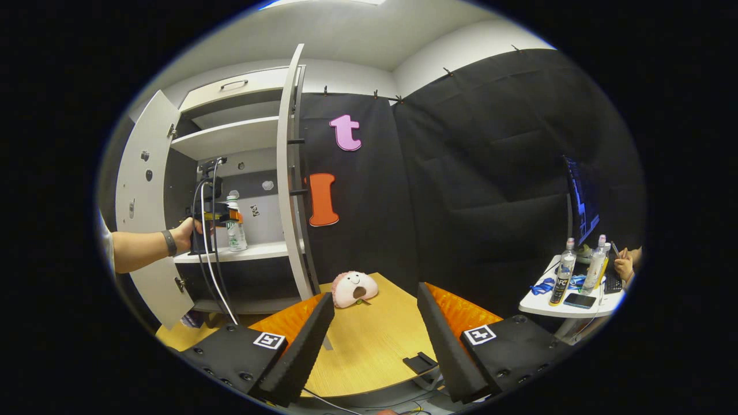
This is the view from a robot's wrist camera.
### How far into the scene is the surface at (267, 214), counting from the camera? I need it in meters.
About 0.750 meters from the camera.

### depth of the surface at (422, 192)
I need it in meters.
Close to 1.100 meters.

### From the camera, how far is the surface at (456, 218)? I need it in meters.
Somewhere near 0.909 meters.

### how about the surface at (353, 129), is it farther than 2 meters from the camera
No.

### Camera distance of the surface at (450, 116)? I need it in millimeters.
Looks like 827 millimeters.

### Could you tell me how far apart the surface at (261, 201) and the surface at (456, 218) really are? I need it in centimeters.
The distance is about 97.8 centimeters.

